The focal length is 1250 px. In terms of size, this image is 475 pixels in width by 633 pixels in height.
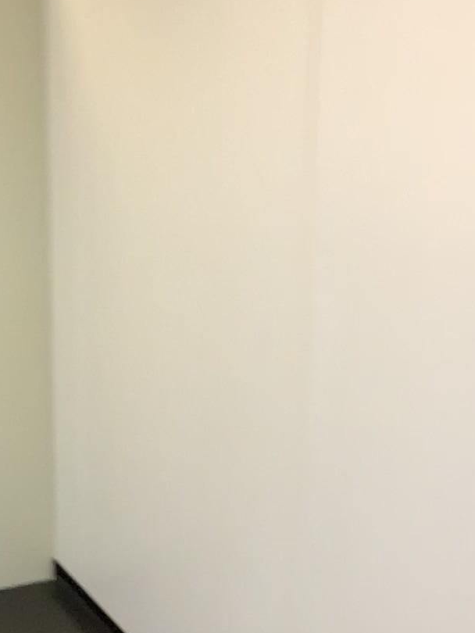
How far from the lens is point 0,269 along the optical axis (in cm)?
349

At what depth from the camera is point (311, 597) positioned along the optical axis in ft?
7.74

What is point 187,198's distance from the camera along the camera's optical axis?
262 centimetres

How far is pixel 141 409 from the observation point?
294 cm

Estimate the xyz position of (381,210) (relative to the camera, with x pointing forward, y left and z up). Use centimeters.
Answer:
(205, -23, 17)

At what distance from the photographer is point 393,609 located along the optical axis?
6.99ft

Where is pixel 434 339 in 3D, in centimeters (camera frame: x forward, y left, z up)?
(197, -30, -4)

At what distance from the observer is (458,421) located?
76.1 inches

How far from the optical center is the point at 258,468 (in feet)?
8.16

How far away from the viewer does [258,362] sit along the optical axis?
8.01ft

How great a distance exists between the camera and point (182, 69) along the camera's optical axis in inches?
102
